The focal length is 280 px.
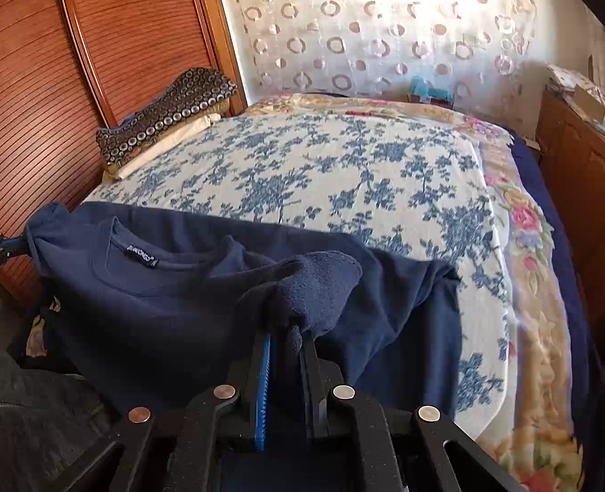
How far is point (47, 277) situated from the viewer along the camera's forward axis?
0.197m

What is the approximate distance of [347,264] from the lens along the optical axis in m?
0.142

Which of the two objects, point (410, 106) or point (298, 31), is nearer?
point (410, 106)

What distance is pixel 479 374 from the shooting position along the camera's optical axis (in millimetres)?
153

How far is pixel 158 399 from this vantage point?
0.455 ft

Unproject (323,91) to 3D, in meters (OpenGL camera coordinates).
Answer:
(0.181, 1.253, -2.018)

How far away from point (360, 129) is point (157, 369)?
427 mm

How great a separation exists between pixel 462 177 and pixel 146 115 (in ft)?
1.870

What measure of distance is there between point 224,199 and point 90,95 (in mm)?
887

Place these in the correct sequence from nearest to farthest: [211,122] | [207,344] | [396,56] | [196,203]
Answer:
[207,344] → [196,203] → [211,122] → [396,56]

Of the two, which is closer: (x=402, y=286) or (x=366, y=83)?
(x=402, y=286)

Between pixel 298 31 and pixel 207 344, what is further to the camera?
pixel 298 31

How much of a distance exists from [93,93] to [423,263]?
43.17 inches

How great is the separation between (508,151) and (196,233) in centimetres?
125.2

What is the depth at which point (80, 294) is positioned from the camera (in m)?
0.191

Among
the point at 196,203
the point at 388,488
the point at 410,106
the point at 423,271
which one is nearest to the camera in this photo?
the point at 388,488

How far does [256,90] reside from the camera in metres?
2.222

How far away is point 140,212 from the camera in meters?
0.299

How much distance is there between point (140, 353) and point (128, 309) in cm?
3.9

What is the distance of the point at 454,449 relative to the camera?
0.050 metres

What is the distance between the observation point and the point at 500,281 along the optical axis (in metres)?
0.197

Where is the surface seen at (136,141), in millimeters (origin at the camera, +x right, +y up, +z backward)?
(-294, 196, -417)

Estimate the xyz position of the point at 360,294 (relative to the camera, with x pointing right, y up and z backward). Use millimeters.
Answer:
(37, -30, -173)
